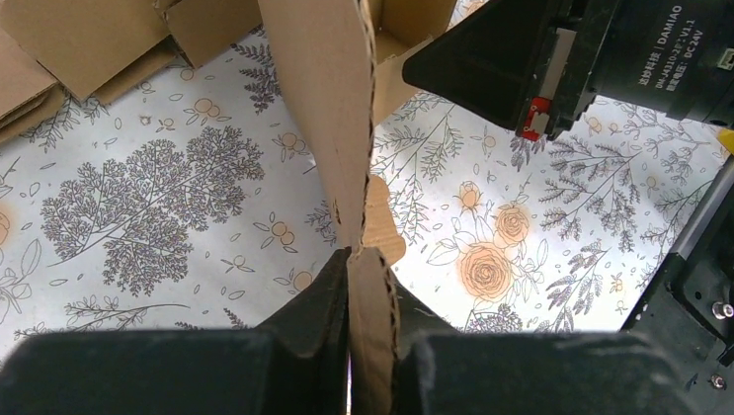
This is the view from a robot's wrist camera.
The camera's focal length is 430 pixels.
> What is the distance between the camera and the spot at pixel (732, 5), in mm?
148 mm
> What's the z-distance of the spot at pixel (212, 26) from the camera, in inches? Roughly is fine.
10 in
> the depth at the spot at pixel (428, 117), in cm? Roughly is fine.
31 cm
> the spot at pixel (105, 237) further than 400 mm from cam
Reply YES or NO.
NO
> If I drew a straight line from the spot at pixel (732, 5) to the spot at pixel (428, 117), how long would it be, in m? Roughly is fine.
0.19 m
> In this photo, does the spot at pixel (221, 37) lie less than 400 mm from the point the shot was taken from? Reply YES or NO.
YES
